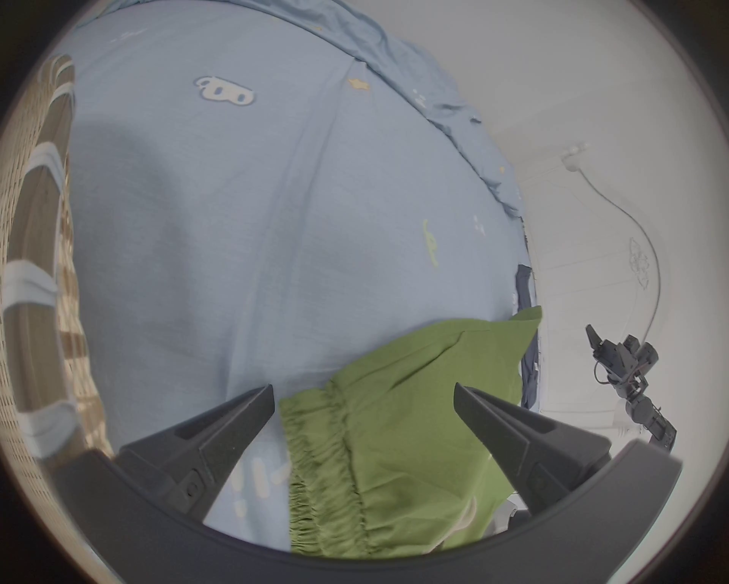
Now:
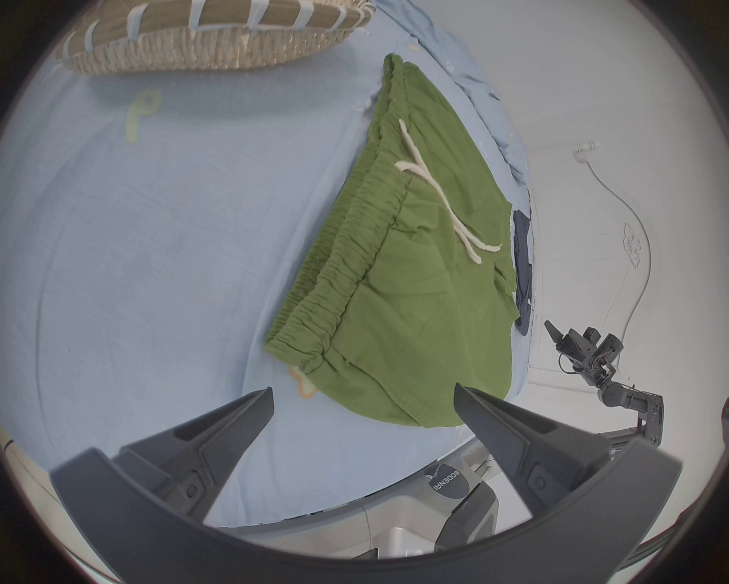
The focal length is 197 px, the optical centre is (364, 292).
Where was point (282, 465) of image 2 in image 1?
out of view
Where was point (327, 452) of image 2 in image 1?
out of view
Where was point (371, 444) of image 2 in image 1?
out of view
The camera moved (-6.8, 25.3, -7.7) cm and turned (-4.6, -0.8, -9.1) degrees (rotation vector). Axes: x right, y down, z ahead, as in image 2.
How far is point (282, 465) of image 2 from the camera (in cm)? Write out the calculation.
Match in image 1: out of view, so can't triangulate
Estimated depth ≈ 10.3 cm
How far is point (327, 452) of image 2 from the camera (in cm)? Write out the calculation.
Match in image 1: out of view, so can't triangulate
Estimated depth ≈ 12.7 cm
